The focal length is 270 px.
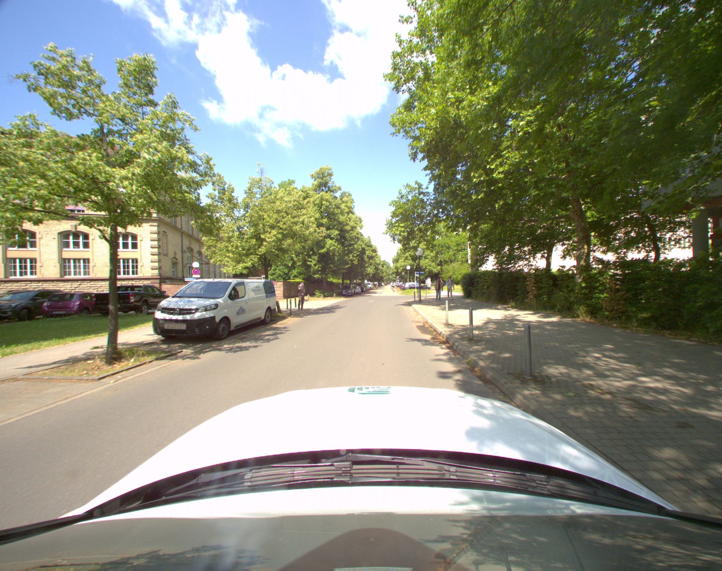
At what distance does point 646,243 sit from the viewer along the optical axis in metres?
26.9

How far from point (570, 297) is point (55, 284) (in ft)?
123

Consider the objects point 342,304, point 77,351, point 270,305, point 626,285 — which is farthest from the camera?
point 342,304

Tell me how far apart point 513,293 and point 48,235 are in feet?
123

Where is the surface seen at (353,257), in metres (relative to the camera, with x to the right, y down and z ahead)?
(-1.79, -3.78, 39.01)

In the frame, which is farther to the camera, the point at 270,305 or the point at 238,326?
the point at 270,305

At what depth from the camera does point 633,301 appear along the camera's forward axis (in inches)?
318

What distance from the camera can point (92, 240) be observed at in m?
24.3

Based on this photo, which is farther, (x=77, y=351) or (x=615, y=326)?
(x=615, y=326)

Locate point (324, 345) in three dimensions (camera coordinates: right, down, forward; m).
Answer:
(-1.09, 1.58, 7.08)

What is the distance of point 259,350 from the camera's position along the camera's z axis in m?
6.64

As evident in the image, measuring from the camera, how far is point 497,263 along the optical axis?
22397mm

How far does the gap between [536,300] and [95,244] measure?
3476cm

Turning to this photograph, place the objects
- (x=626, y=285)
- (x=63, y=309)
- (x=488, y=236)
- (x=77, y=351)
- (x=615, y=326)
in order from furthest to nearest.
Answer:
(x=488, y=236), (x=63, y=309), (x=626, y=285), (x=615, y=326), (x=77, y=351)

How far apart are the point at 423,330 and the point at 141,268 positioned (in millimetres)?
28344

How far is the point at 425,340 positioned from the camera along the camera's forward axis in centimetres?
740

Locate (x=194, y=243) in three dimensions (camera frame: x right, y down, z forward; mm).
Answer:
(-23506, -5413, 36910)

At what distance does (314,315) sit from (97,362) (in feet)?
29.5

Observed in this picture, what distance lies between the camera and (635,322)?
785 centimetres

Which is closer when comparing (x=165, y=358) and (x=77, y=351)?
(x=165, y=358)

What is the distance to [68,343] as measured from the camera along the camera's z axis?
765 centimetres

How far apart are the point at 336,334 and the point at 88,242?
29.1 meters

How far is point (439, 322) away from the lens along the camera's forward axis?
964cm
